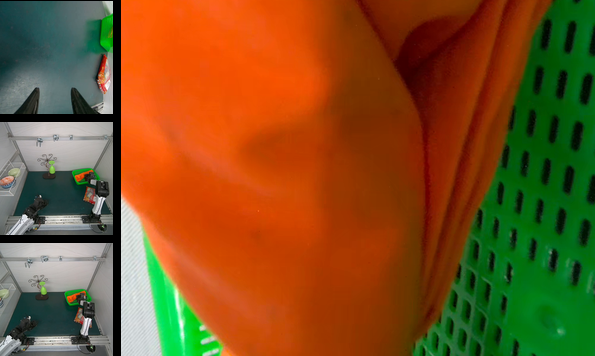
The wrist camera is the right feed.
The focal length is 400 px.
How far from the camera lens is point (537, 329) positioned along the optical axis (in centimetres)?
11.6

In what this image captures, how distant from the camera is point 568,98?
95 millimetres

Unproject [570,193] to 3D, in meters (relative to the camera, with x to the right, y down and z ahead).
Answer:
(0.051, 0.003, 0.099)

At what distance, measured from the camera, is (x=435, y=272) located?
9.3 cm

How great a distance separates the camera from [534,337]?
11.7 centimetres

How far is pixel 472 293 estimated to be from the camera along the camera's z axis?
13.3 centimetres

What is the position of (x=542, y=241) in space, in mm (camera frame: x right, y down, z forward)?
(47, 15, 108)

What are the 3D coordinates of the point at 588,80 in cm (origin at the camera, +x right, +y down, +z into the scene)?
(5.2, -2.1, 9.2)

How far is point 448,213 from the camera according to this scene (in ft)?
0.295

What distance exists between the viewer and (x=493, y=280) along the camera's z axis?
0.408ft

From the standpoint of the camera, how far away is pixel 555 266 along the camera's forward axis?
0.109 m

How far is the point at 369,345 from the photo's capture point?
0.073 meters
